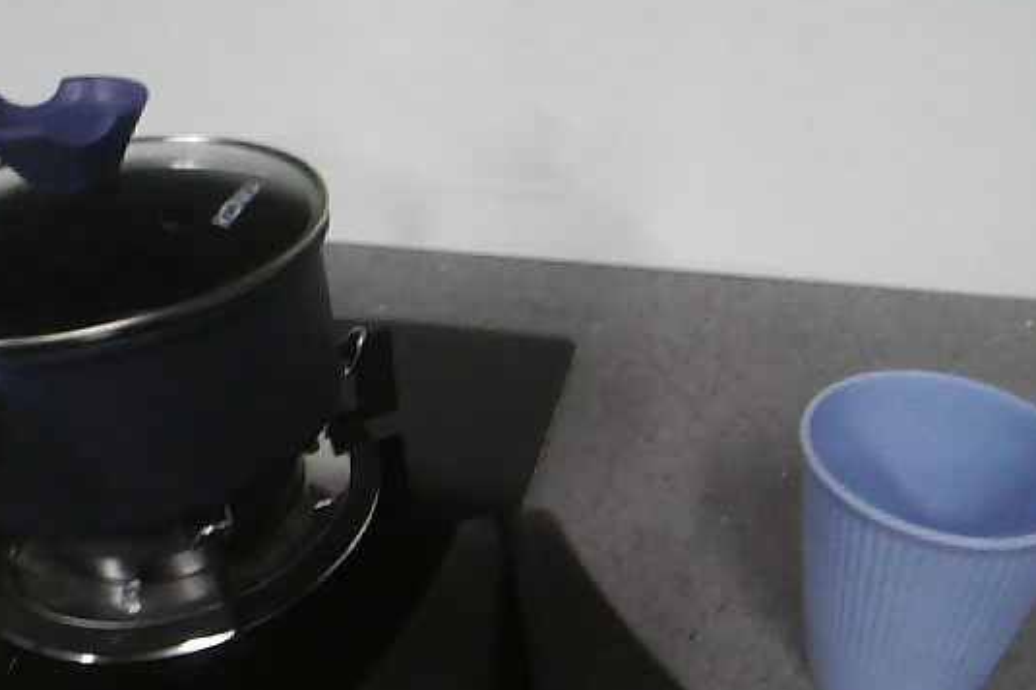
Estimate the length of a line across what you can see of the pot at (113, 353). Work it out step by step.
Real size ≈ 15.9 cm
Edges: (113, 78), (113, 533)
Apparent size = 533 - 78 = 455 px
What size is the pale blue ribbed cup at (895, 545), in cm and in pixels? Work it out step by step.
Real size ≈ 11.7 cm
Edges: (814, 676), (994, 387)
Apparent size = sqrt((994 - 814)^2 + (676 - 387)^2) = 340 px
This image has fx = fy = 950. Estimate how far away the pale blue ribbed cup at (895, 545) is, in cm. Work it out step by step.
Depth = focal length * real size / apparent size = 950 * 11.7 / 340 = 32.7 cm
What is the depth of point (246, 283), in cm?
30.4
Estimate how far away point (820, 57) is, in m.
0.508
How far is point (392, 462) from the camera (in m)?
0.449
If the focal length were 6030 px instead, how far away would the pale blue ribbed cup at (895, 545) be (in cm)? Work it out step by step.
Depth = focal length * real size / apparent size = 6030 * 11.7 / 340 = 207.5 cm
